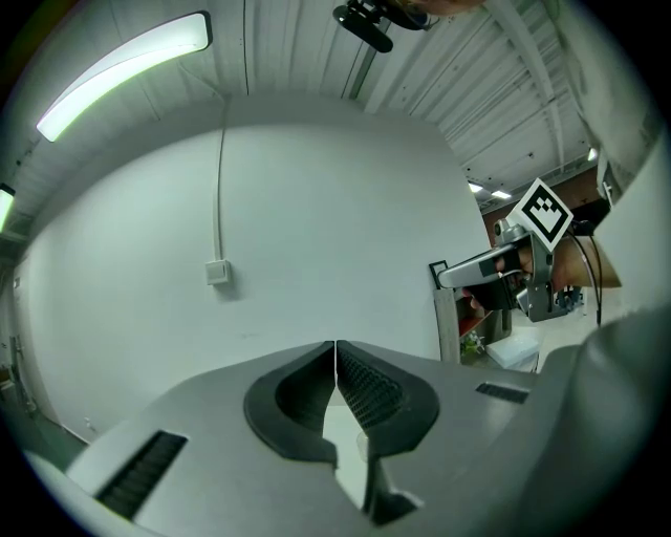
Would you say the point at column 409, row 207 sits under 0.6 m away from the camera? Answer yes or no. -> No
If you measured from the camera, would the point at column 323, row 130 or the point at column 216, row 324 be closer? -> The point at column 216, row 324
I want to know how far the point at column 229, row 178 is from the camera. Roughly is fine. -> 0.61 m
